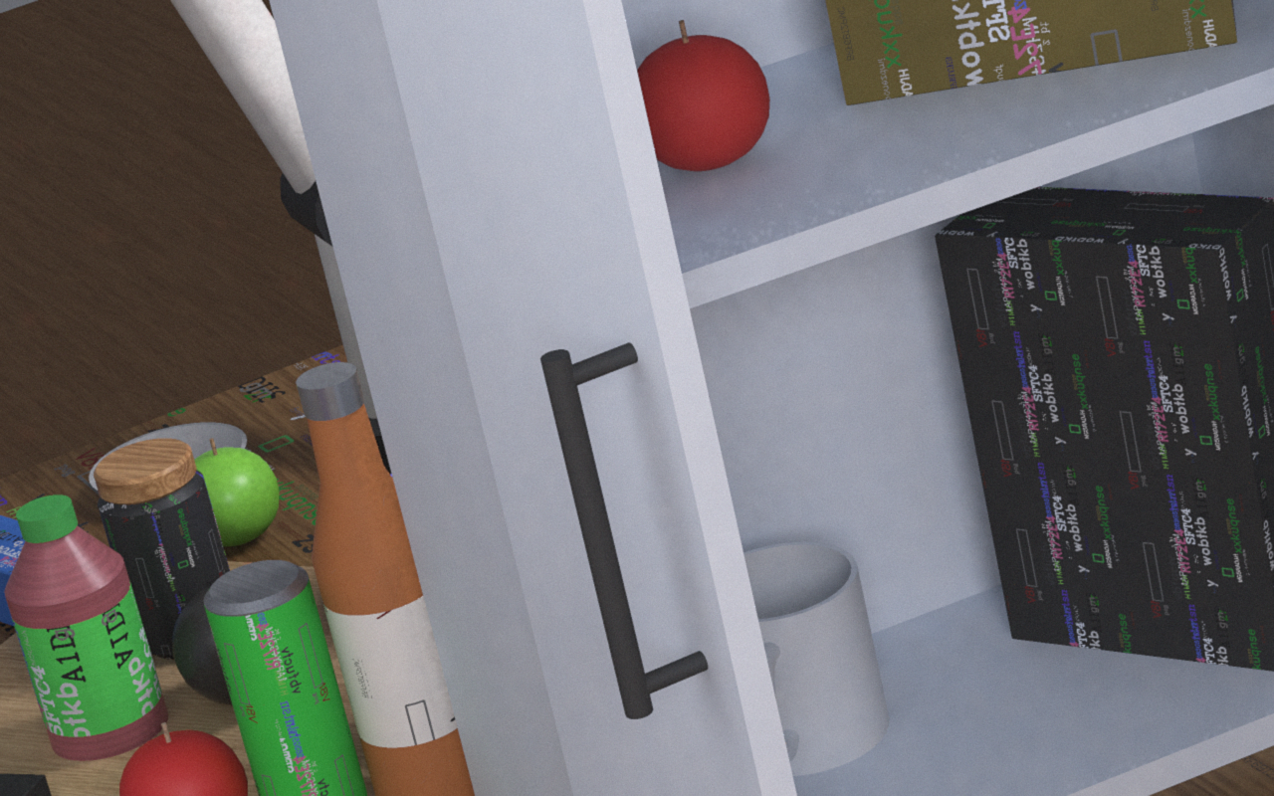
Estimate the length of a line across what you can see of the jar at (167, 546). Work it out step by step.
Actual span ~ 5.4 cm
Edge pixels: (123, 559), (218, 532)
Apparent span = sqrt((218 - 123)**2 + (559 - 532)**2) = 99 px
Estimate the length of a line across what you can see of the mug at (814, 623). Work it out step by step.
Actual span ~ 11.3 cm
Edge pixels: (796, 542), (845, 763)
Apparent span = sqrt((845 - 796)**2 + (763 - 542)**2) = 226 px
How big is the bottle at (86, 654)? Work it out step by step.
Actual span ~ 14.4 cm
Edge pixels: (40, 497), (116, 754)
Apparent span = sqrt((116 - 40)**2 + (754 - 497)**2) = 268 px
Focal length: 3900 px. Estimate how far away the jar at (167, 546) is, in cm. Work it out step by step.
Depth = focal length * actual span / apparent span = 3900 * 5.4 / 99 = 212.7 cm
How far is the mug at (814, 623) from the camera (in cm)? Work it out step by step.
Depth = focal length * actual span / apparent span = 3900 * 11.3 / 226 = 195.0 cm
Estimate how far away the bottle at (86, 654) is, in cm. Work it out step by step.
Depth = focal length * actual span / apparent span = 3900 * 14.4 / 268 = 209.6 cm
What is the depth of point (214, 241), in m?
5.435
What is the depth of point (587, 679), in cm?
162.8
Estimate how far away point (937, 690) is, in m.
1.926
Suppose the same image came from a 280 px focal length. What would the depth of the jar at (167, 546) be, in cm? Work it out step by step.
Depth = focal length * actual span / apparent span = 280 * 5.4 / 99 = 15.3 cm
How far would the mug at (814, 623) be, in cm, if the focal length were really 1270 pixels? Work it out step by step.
Depth = focal length * actual span / apparent span = 1270 * 11.3 / 226 = 63.5 cm
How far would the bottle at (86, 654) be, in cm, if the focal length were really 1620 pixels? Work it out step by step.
Depth = focal length * actual span / apparent span = 1620 * 14.4 / 268 = 87.0 cm
